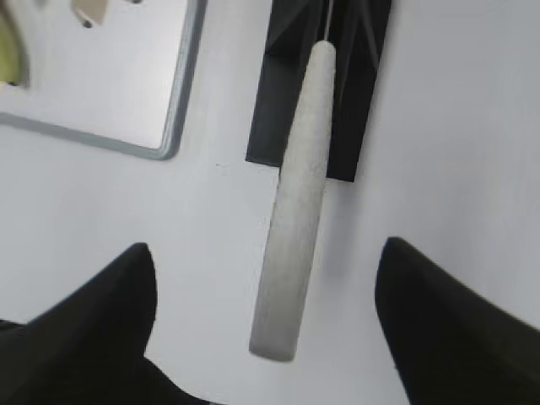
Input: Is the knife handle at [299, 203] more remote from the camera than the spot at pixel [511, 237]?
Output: nope
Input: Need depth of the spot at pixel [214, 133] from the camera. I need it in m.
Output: 0.303 m, roughly.
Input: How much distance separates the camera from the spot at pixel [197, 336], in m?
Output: Maybe 0.319 m.
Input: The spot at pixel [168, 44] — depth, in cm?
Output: It's roughly 29.2 cm from the lens.
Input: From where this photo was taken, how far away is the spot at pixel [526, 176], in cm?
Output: It's 29.4 cm away.
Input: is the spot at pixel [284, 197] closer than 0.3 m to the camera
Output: yep
